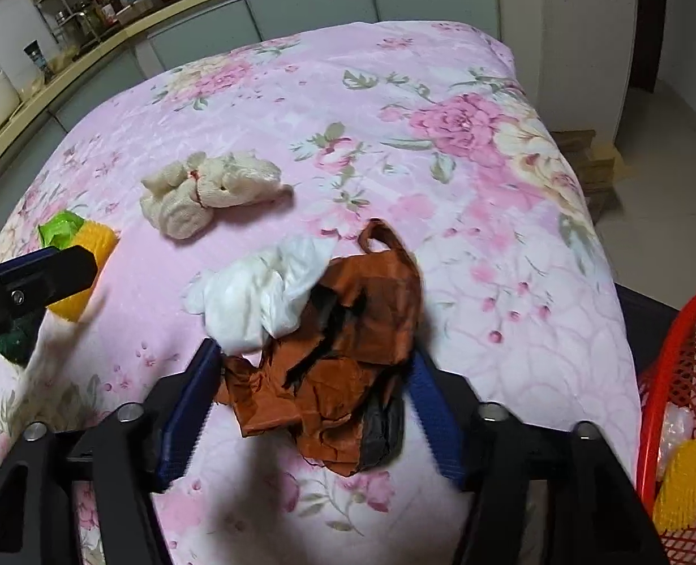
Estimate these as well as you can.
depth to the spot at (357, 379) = 0.094 meters.
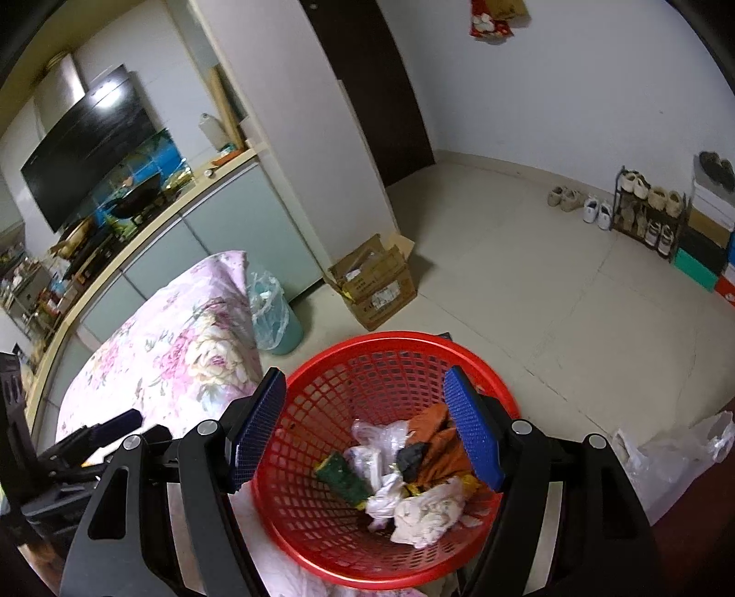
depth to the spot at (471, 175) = 1.769 meters.
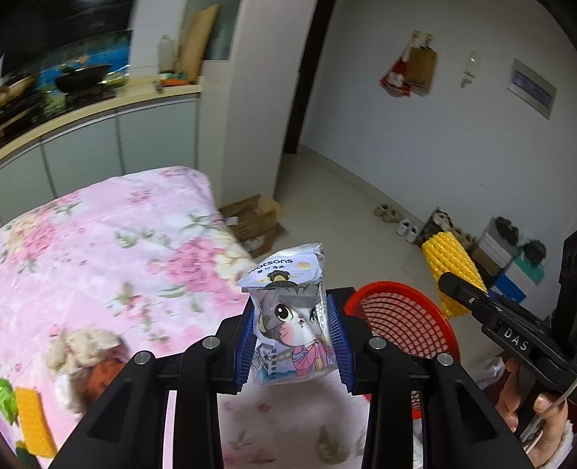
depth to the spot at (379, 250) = 1.446 meters.
